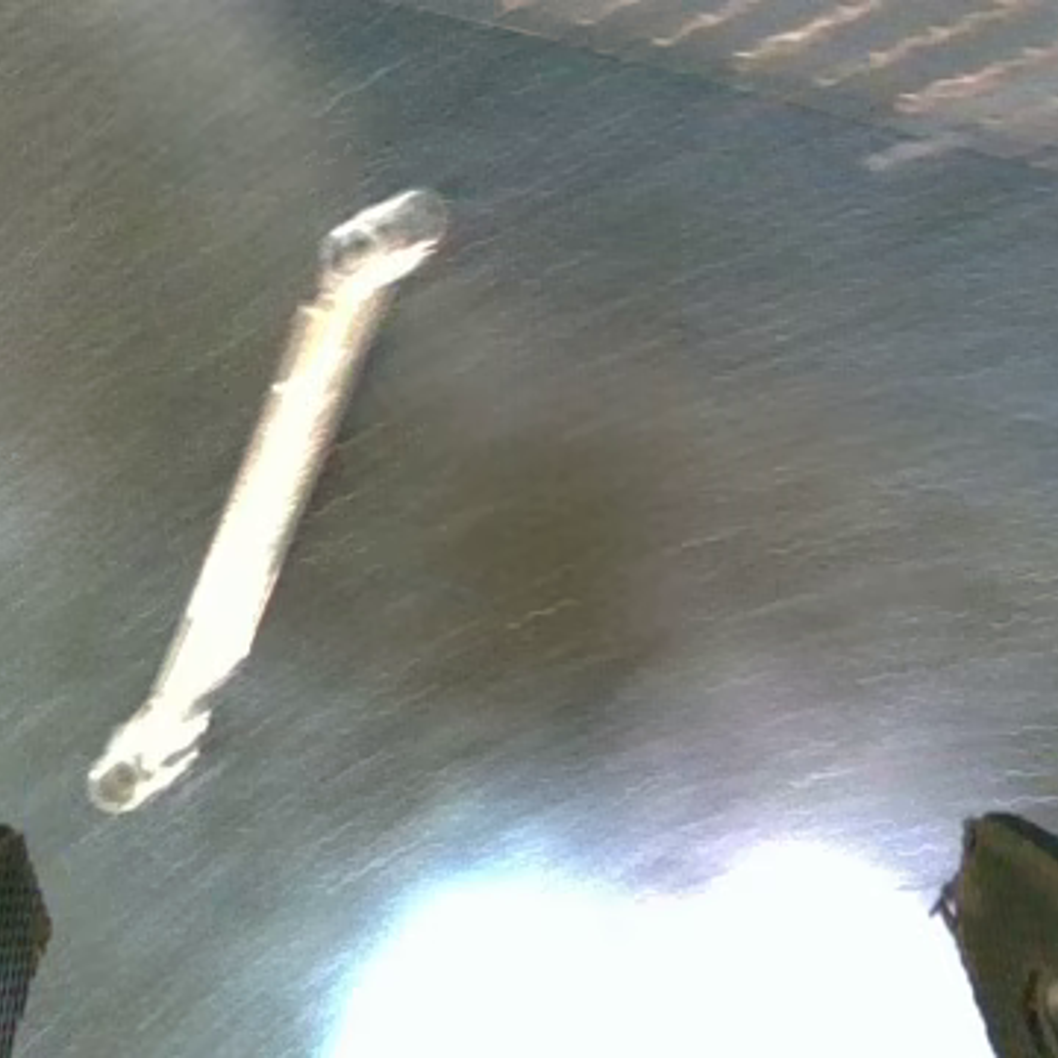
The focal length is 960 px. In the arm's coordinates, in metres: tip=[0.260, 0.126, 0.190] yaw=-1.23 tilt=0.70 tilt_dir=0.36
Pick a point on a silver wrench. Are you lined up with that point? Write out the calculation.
Silver wrench: at (260, 515)
Where the gripper would land if it went straight down: (527, 805)
Gap right in the image: about -0.086 m
Gap up in the image: about 0.086 m
Image right, in the arm's axes = (cos(yaw), sin(yaw)) = (cos(-1.23), sin(-1.23)) = (0.334, -0.942)
Image up, in the arm's axes = (-sin(yaw), cos(yaw)) = (0.942, 0.334)
Move = gap right * image right + gap up * image up = -0.086 * (0.334, -0.942) + 0.086 * (0.942, 0.334) = (0.052, 0.110) m
Target = tip + move = (0.260, 0.126) + (0.052, 0.110) = (0.312, 0.236) m
Length of the move = sqrt(0.052^2 + 0.110^2) = 0.122 m
Lined up (within 0.02 m)? 0.122 >= 0.02, so no
